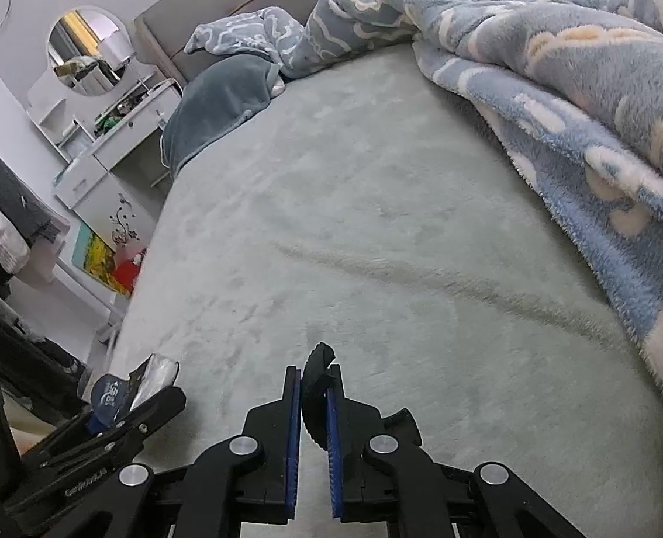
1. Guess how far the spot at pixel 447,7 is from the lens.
Roughly 13.1 in
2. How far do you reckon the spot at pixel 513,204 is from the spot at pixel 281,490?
Roughly 8.7 in
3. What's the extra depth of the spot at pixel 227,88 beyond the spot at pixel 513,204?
Roughly 25.1 in
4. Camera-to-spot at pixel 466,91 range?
Roughly 11.0 in
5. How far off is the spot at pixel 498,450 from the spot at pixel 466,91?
Roughly 11.3 in
